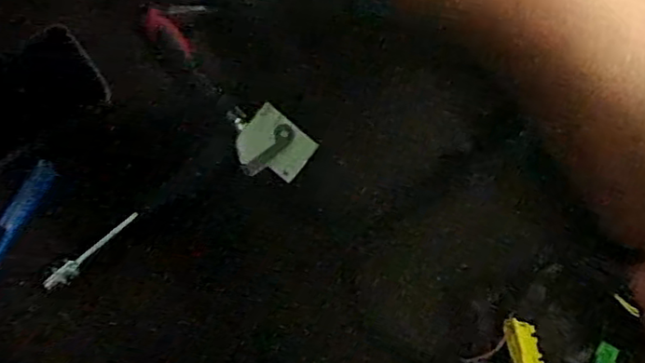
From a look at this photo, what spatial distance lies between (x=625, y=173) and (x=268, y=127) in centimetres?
28.0

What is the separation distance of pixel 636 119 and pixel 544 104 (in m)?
0.024

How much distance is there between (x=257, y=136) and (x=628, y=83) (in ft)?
0.936

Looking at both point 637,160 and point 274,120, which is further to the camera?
point 274,120

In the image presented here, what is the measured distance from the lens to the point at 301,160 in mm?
439

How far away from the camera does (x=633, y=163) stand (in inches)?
6.99

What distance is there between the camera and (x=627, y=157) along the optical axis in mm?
178

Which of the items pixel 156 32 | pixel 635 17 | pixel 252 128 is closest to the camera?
pixel 635 17

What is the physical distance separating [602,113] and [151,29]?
398 millimetres

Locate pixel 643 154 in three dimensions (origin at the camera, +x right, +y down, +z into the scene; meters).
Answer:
(0.088, -0.007, 0.175)

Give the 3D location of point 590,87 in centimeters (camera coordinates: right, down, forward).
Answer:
(7.5, -2.6, 17.8)

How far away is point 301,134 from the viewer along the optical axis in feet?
1.426

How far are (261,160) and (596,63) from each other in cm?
27.9

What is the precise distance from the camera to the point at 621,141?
0.581ft

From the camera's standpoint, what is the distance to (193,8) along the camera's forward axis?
477 millimetres

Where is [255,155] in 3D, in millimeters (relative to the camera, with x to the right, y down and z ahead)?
(-45, -17, 432)

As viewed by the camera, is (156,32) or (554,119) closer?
(554,119)

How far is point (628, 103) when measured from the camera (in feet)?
0.574

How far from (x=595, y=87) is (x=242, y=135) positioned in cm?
28.1

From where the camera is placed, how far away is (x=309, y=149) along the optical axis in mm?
439

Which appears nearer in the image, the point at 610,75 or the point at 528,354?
the point at 610,75

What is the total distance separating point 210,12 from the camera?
0.487 metres

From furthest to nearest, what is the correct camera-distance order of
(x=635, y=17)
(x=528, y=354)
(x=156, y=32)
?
(x=156, y=32), (x=528, y=354), (x=635, y=17)
